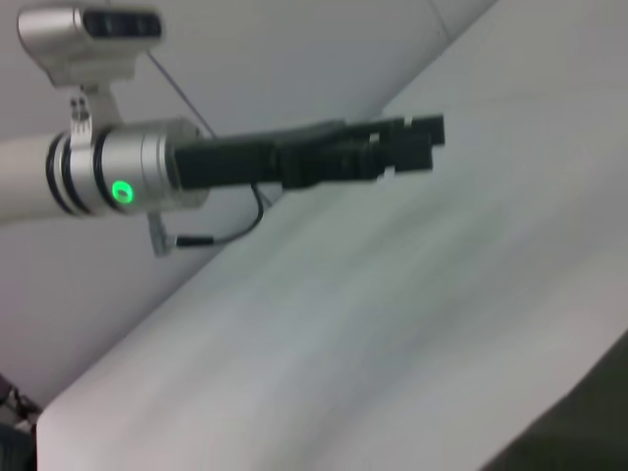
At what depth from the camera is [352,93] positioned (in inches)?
35.02

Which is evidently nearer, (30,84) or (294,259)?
(294,259)

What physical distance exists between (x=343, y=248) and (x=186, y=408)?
0.200 meters

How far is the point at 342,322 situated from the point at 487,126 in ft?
0.875

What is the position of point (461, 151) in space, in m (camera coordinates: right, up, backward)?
(0.139, 0.085, -0.582)

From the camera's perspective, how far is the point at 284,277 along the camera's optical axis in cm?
59.9

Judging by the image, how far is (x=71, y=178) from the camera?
0.330 meters

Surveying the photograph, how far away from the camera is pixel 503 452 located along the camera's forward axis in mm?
261

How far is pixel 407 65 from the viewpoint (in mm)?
922

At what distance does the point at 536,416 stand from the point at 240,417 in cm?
22.8

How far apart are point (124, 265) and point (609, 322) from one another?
0.622 meters

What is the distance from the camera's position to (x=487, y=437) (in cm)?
29.1

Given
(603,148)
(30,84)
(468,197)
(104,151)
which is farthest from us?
(30,84)

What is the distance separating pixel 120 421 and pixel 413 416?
13.26 inches

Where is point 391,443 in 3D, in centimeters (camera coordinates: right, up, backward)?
(3.9, -11.2, -32.7)

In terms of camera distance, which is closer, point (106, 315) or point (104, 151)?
point (104, 151)

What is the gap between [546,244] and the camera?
38.6 centimetres

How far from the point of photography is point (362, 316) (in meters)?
0.450

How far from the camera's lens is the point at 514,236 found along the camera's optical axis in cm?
41.4

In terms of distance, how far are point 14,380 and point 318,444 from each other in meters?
0.529

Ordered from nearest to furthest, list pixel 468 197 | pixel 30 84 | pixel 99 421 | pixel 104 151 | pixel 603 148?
pixel 104 151, pixel 603 148, pixel 468 197, pixel 99 421, pixel 30 84

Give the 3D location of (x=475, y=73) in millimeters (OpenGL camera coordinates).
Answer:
(195, 207, -748)

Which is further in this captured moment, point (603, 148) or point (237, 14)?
point (237, 14)
